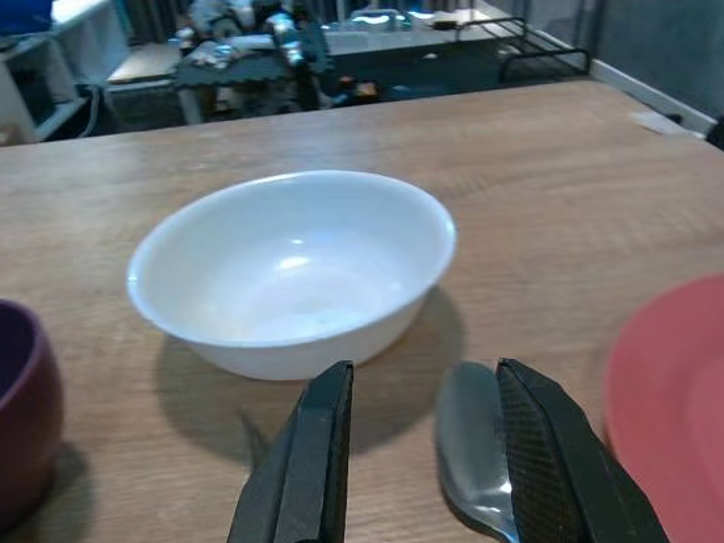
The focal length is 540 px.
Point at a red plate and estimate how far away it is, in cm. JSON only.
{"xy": [699, 360], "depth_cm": 23.1}
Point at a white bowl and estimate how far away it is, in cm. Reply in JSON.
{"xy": [284, 275], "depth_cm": 30.8}
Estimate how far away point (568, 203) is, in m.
0.369
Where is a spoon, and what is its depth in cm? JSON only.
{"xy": [468, 420], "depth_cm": 19.7}
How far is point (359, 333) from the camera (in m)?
0.209
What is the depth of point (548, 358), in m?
0.251
